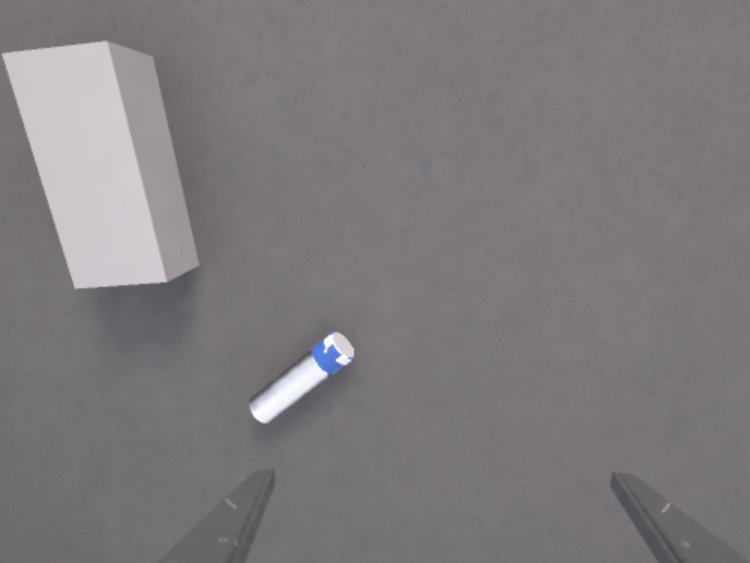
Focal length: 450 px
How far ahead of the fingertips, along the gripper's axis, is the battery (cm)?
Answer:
8.3
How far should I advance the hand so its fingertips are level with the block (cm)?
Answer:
7.4
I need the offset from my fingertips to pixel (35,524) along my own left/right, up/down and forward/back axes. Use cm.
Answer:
left 20.2; down 11.7; forward 10.6
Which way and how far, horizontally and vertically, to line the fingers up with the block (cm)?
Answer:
left 11.0; up 6.8
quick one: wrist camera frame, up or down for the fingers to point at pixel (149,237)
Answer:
up
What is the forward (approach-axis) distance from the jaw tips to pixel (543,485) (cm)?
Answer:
9.3
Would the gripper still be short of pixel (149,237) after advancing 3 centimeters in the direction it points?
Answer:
yep
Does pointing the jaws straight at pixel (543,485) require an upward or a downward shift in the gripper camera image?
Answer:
down
